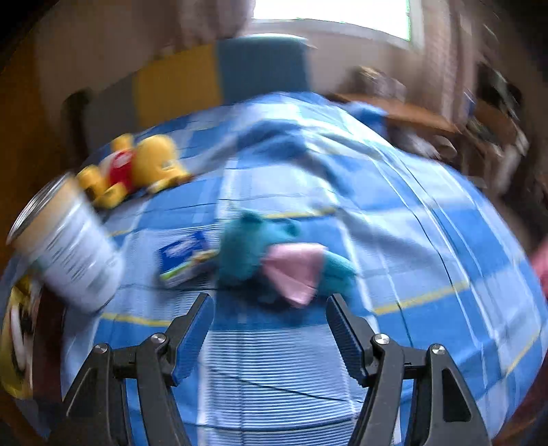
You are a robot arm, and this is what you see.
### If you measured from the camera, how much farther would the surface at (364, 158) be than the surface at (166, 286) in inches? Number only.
5.5

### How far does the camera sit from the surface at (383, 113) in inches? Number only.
22.5

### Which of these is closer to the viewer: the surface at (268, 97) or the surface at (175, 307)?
surface at (175, 307)

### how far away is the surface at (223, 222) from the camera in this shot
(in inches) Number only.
11.8

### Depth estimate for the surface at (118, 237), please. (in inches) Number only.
11.9

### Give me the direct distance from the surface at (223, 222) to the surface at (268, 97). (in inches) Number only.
22.0

